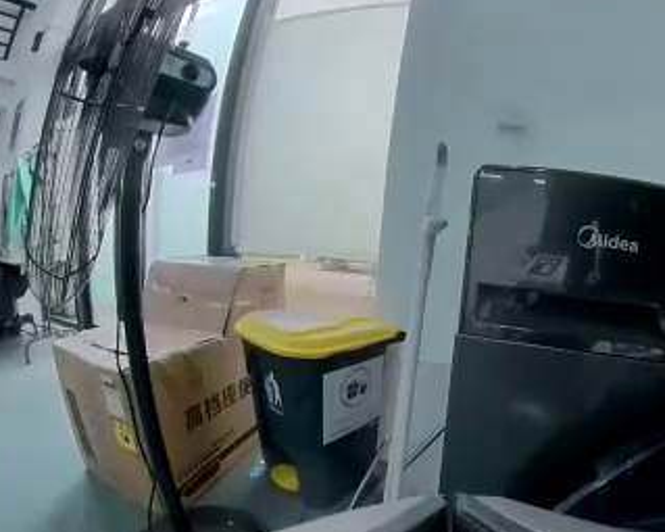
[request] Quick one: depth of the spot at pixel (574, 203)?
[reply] 7.4 inches.
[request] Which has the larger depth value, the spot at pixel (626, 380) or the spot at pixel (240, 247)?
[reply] The spot at pixel (240, 247).
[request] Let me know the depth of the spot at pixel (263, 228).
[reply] 66.6 inches.
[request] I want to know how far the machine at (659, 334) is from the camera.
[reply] 5.7 inches.
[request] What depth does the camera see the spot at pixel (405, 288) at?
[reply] 40.3 inches.
